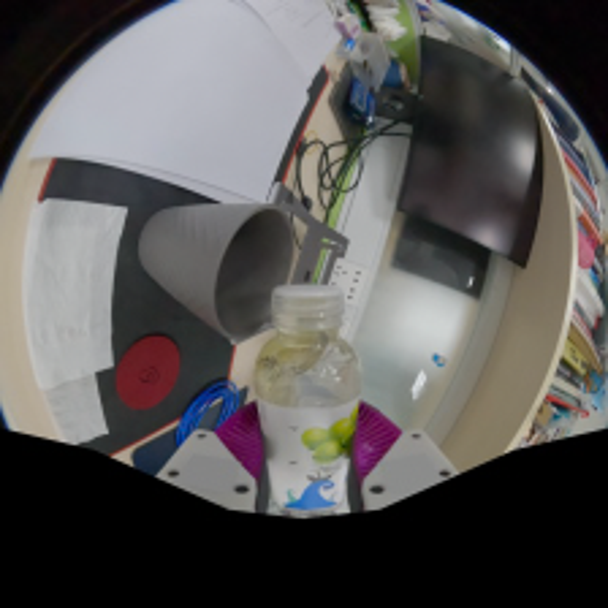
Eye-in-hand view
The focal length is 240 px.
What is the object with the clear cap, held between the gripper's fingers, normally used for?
It is normally used for holding a drink.
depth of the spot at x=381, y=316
513 millimeters.
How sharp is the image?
Rather soft and low in resolution.
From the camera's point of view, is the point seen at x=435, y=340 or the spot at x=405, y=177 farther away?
The point seen at x=435, y=340.
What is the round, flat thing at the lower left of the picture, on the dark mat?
It is a red disc that looks like a coaster.
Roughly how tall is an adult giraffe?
About 4.5 to 5.5 metres.
